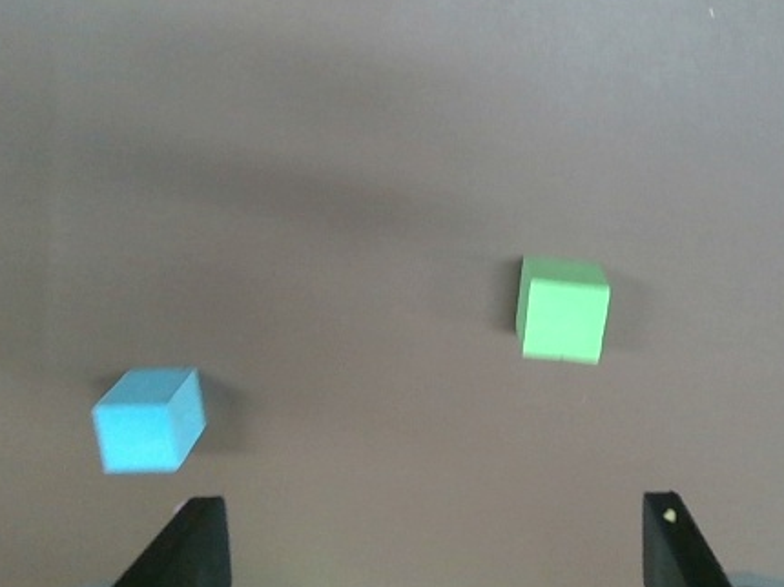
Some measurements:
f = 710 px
### Are the gripper fingertips closer than 20 centimeters to the green cube at pixel x=560, y=308? Reply YES or NO.
NO

